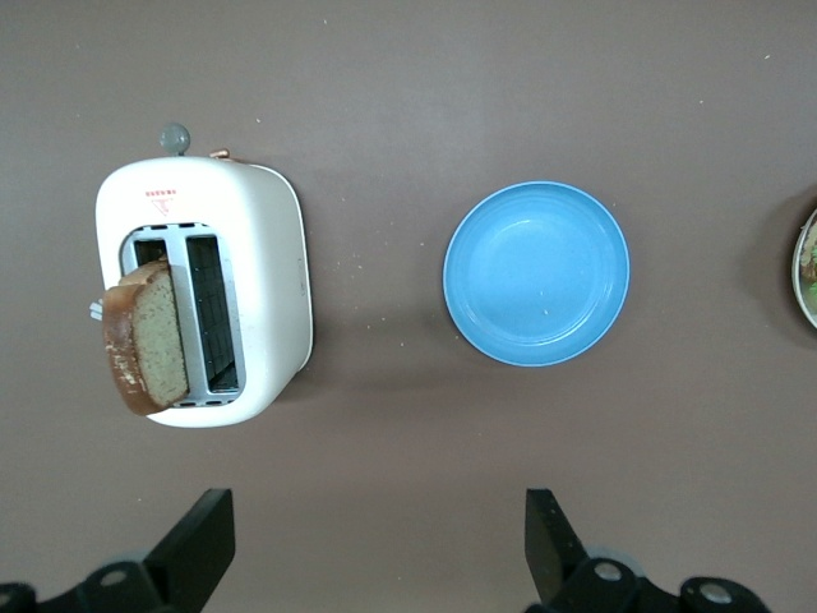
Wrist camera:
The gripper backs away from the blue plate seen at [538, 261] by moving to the left.
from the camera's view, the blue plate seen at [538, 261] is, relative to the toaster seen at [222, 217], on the right.
